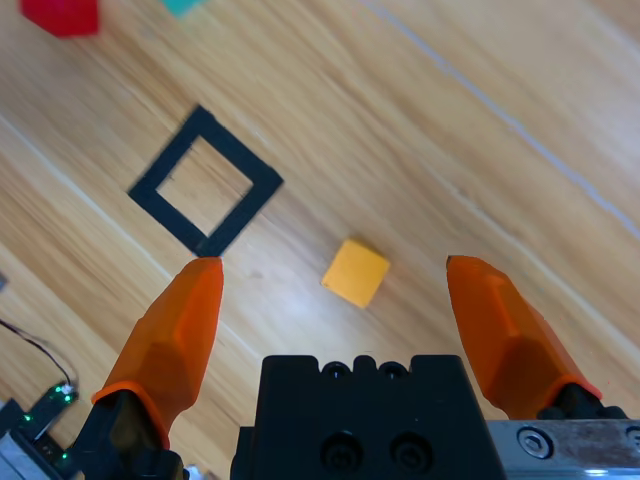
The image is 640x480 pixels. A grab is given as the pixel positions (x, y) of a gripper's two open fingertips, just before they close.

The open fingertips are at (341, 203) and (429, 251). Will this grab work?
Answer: No

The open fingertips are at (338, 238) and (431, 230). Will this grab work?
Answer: No

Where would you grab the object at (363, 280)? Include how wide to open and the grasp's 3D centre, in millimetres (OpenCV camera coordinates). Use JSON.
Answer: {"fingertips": [[323, 253], [388, 290]], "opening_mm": 62, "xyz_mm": [30, 19, 325]}

